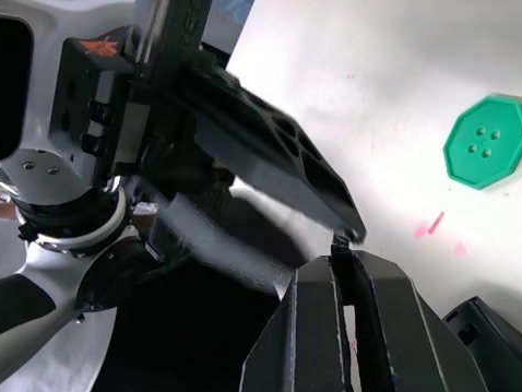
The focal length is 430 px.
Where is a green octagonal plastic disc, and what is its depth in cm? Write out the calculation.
Position in the image: (487, 140)
Endpoints: (466, 185), (510, 96)
Apparent size = √((510 − 466)² + (185 − 96)²) = 99 px
Actual size ≈ 4.7 cm
Distance from the camera = focal length × actual size ÷ apparent size = 430 × 4.7 ÷ 99 = 20.4 cm
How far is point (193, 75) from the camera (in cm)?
12.9
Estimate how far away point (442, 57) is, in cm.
24.9
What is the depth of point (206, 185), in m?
0.148
